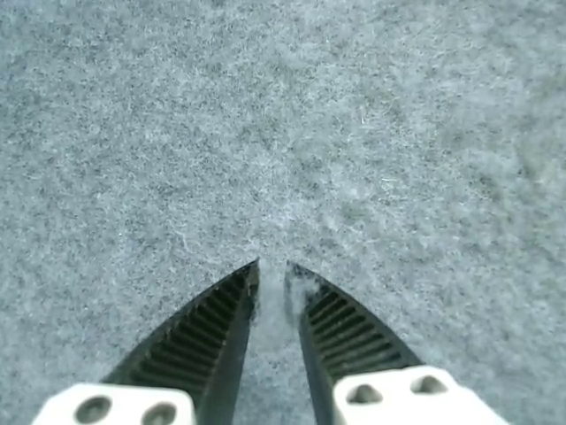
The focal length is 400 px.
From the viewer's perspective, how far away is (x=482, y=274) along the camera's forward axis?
0.147 meters

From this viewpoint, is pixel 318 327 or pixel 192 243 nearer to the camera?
pixel 318 327

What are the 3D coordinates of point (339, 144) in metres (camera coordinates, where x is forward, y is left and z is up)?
(0.163, -0.023, 0.028)

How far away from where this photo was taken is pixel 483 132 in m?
0.156

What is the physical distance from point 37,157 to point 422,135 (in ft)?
0.556

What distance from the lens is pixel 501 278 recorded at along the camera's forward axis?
0.480 ft

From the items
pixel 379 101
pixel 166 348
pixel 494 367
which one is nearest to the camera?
pixel 166 348

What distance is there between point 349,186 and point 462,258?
1.95 inches

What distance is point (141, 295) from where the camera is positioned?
165 mm

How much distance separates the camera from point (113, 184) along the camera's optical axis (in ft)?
0.576

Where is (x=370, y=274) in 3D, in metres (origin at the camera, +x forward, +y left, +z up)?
(0.153, -0.033, -0.024)

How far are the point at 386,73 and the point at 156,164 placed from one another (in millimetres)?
105

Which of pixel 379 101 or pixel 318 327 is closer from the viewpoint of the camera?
pixel 318 327

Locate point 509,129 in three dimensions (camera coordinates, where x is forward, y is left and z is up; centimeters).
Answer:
(15.5, -8.8, 3.2)

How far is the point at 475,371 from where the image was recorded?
0.142 m

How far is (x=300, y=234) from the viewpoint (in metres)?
0.159

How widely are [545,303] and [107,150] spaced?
0.610 feet

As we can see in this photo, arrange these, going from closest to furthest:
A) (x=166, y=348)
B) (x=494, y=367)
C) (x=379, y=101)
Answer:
(x=166, y=348), (x=494, y=367), (x=379, y=101)

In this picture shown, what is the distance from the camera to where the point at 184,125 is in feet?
0.576

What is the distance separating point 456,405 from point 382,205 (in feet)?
0.307

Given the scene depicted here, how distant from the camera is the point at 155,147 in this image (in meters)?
0.176

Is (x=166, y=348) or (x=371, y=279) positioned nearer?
(x=166, y=348)

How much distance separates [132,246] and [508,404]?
0.154m
